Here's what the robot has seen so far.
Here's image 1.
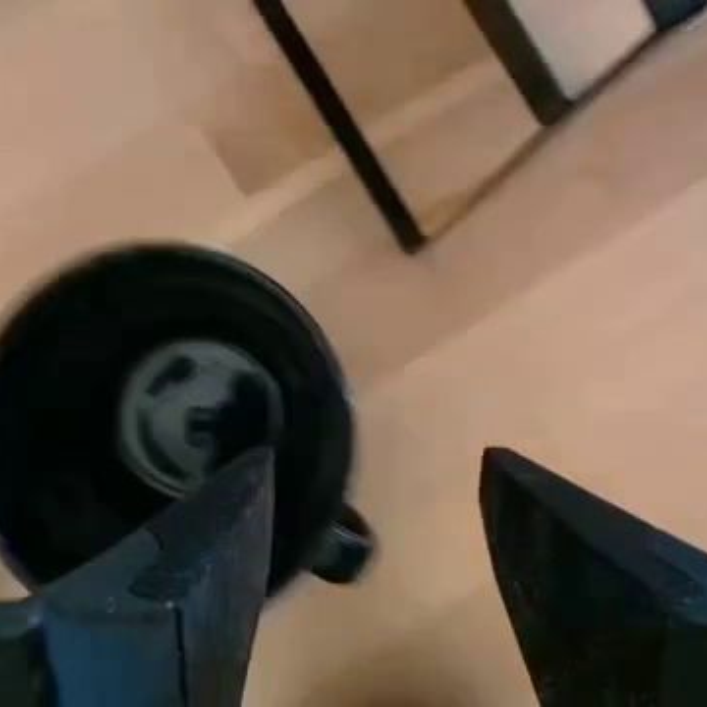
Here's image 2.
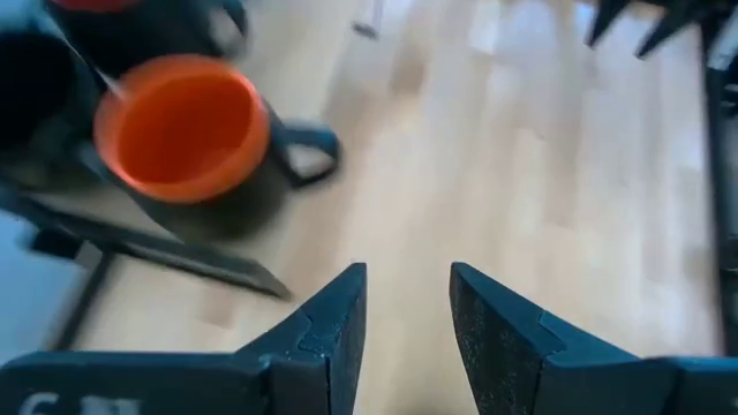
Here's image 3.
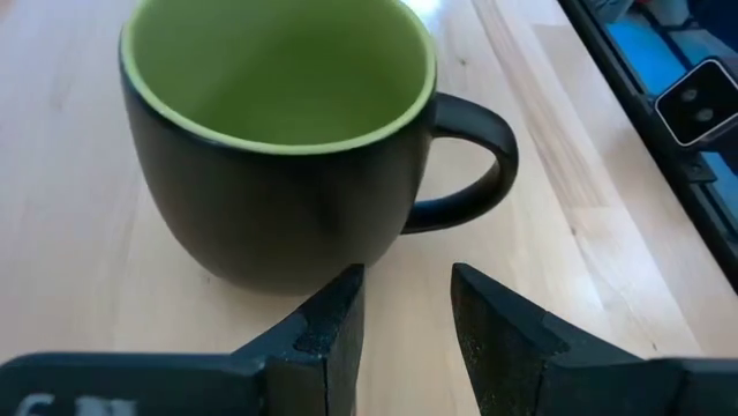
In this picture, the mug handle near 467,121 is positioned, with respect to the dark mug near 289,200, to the right.
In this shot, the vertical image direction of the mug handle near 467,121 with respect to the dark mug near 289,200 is up.
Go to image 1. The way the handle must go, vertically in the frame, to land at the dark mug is up.
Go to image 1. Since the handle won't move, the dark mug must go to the right in the image to meet it.
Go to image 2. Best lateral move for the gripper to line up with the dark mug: left.
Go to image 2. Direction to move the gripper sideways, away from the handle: right.
